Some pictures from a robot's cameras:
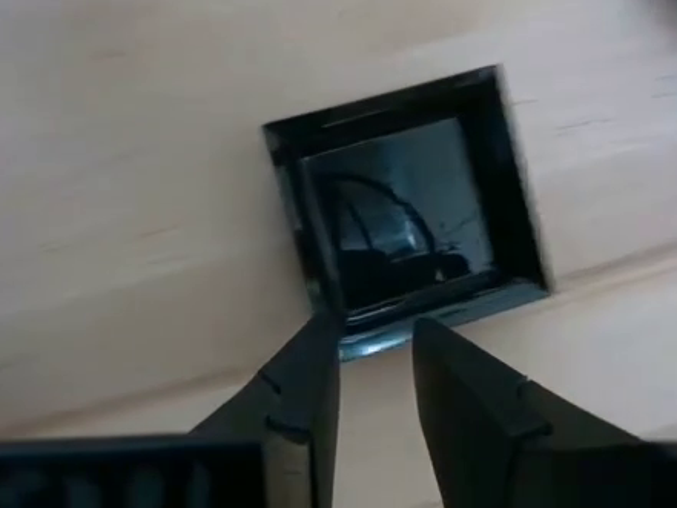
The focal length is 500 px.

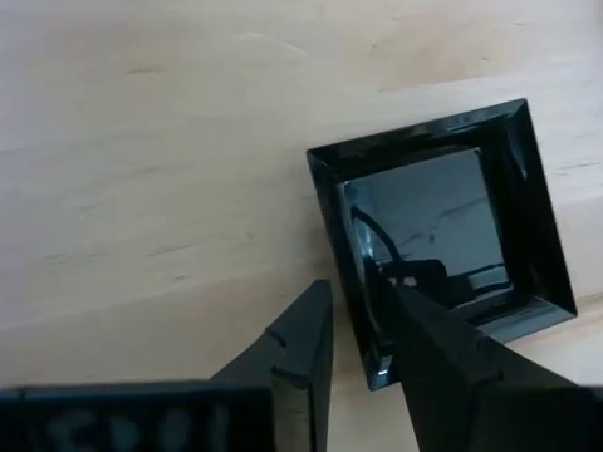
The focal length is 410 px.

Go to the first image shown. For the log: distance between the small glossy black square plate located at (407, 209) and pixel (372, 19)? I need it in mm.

About 53 millimetres.

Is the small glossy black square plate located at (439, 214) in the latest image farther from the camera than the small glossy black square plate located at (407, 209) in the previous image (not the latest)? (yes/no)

No.

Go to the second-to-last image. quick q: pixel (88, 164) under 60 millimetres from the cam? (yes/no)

No.

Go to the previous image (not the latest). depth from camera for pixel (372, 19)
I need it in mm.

About 135 millimetres.

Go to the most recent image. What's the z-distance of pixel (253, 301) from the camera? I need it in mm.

About 112 millimetres.

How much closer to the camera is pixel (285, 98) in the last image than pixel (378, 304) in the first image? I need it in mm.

26 millimetres.

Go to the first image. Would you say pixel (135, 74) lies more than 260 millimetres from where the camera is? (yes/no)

No.

